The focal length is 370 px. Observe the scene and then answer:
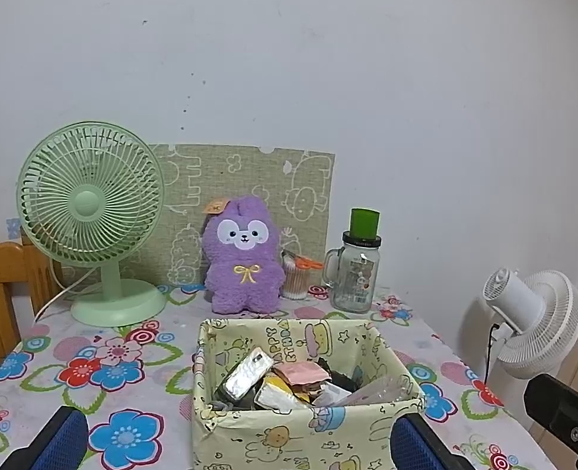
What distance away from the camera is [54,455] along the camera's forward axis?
0.068 m

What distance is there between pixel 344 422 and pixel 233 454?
91mm

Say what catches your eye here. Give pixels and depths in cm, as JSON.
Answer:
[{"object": "green lid", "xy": [365, 223], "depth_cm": 63.7}, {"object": "pale yellow fabric box", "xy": [296, 455], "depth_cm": 25.4}, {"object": "purple plush toy", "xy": [243, 262], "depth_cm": 61.4}, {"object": "green desk fan", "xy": [92, 218], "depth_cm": 44.0}]

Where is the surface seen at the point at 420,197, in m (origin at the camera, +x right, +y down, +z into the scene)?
(0.302, -0.095, 0.801)

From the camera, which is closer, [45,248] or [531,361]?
[45,248]

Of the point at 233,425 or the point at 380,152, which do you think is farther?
the point at 380,152

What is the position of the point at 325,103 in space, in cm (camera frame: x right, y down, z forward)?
(7.9, -26.9, 70.8)

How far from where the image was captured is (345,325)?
403 millimetres

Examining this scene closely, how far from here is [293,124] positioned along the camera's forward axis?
0.704 meters

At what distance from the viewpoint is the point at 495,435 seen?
350mm

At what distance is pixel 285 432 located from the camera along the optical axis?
24.1 cm

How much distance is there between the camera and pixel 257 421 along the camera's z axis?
0.236 metres

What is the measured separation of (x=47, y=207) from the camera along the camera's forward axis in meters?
0.425

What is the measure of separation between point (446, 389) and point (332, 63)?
624 mm

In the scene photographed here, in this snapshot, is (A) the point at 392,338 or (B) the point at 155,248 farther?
(B) the point at 155,248

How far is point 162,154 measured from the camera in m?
0.660

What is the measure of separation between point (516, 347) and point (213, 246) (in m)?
0.739

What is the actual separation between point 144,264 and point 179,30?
1.577ft
